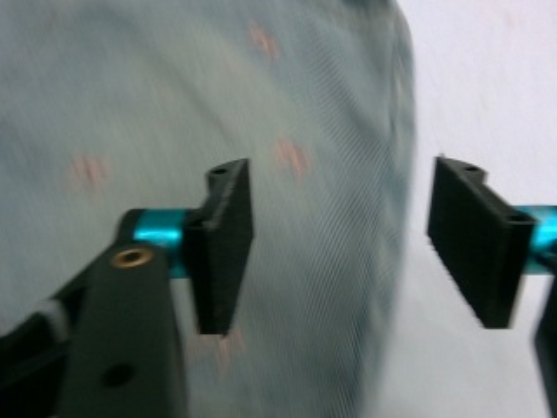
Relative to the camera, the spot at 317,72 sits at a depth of 18.6 cm.
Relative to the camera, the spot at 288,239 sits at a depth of 15.2 cm.
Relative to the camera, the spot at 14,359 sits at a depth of 6.5 cm.
